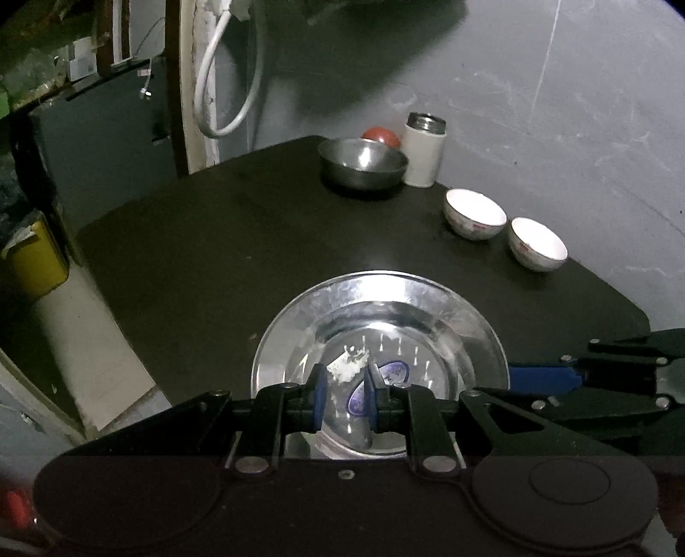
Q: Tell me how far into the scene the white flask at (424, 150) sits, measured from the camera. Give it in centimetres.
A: 42.2cm
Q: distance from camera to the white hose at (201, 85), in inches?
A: 16.9in
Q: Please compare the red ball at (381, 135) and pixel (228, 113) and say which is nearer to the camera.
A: the red ball at (381, 135)
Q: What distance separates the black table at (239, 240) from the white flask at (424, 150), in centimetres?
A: 28.9cm
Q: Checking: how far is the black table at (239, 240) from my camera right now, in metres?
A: 0.326m
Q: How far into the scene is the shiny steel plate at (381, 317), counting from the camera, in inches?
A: 8.4in
